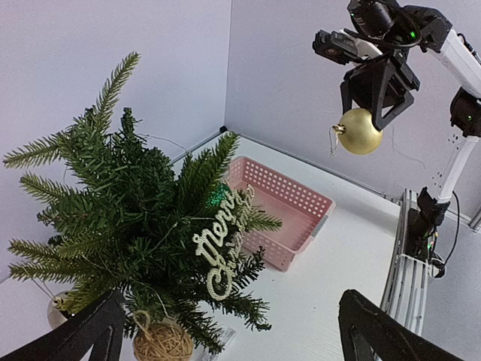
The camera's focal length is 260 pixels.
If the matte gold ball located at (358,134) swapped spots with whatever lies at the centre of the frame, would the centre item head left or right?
right
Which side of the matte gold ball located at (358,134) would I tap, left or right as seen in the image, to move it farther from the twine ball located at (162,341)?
left
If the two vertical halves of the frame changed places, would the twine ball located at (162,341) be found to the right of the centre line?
yes
